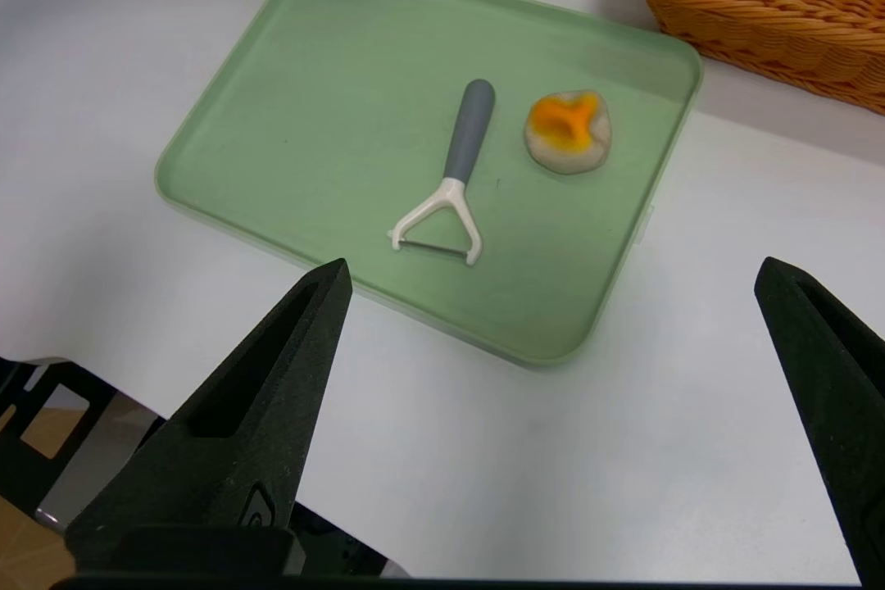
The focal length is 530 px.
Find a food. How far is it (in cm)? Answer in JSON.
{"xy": [569, 120], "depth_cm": 34.9}
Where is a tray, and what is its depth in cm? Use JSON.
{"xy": [302, 158], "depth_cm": 42.7}
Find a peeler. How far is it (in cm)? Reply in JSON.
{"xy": [478, 101], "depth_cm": 39.3}
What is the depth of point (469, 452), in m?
0.34
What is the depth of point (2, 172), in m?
0.47
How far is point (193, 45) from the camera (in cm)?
48.7
